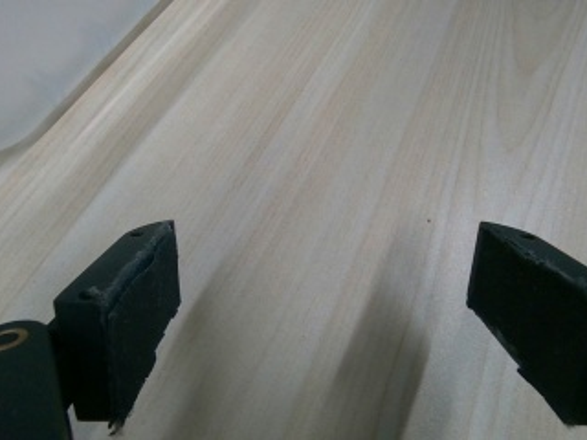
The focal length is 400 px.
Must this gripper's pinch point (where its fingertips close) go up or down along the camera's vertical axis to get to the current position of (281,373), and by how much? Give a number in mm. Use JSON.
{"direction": "down", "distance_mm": 35}

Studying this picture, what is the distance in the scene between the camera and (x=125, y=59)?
0.498 feet

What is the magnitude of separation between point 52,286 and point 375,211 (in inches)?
4.02

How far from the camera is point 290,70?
15.7cm

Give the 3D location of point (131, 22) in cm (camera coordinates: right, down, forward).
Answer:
(-6.3, -7.6, 15.3)

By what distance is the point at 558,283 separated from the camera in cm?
6.2

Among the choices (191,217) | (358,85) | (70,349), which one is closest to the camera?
(70,349)

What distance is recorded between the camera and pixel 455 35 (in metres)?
0.175

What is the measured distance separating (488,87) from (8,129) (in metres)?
0.179

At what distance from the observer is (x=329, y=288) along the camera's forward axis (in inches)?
4.80

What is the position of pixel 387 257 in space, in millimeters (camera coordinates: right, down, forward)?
(30, 12, 128)

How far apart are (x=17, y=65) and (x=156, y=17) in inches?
2.18

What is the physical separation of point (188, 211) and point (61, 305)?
6.8cm

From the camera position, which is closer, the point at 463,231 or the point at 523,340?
the point at 523,340

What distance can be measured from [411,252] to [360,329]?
3.1 cm

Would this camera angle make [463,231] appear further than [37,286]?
Yes

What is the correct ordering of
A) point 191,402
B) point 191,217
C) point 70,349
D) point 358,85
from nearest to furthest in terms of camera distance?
point 70,349 → point 191,402 → point 191,217 → point 358,85

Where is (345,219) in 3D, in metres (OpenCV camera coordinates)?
(0.017, 0.000, 0.132)

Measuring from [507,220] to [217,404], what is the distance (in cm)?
11.1

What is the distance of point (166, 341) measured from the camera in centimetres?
11.1

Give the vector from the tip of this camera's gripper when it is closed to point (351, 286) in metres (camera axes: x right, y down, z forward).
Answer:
(0.009, 0.013, 0.009)

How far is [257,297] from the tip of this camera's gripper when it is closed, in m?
0.025

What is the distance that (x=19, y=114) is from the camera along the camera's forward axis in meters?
0.131

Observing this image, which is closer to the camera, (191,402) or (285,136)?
(191,402)

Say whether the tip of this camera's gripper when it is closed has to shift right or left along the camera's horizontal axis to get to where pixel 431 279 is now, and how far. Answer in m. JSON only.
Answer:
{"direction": "right", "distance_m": 0.035}

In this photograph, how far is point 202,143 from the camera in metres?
0.139

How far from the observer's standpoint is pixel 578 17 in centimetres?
18.8
